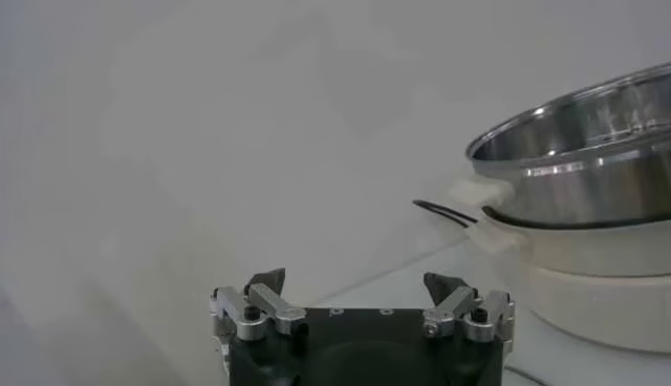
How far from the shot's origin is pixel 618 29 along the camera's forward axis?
0.64 meters

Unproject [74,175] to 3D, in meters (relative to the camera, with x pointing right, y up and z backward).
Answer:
(-0.451, 0.032, -0.587)

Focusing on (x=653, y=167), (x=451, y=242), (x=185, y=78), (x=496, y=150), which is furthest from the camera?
(x=451, y=242)

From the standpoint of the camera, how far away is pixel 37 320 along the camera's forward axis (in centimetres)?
61.7

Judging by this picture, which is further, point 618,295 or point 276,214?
point 276,214

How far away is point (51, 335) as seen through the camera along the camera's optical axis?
62.3 centimetres

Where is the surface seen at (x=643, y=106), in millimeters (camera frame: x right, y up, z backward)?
(407, 117, -455)

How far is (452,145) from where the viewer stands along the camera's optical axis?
25.58 inches

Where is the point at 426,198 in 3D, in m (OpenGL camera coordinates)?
(0.171, -0.008, -0.662)

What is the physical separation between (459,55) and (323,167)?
0.32 metres

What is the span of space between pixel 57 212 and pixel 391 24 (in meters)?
0.67

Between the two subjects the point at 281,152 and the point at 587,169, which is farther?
the point at 281,152

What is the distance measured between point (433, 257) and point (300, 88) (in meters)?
0.41

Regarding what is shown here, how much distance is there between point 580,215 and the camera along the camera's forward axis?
32.6 cm

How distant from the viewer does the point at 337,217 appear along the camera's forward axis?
651 mm

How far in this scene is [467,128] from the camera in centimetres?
64.8

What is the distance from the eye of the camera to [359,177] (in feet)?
2.10

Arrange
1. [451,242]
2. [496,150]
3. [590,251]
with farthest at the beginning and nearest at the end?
[451,242], [496,150], [590,251]

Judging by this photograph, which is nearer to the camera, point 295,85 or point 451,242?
point 295,85

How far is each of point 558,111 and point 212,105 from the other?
54.7 centimetres

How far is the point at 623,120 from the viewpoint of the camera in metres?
0.47

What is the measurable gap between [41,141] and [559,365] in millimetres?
819

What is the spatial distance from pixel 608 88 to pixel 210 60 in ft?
1.99
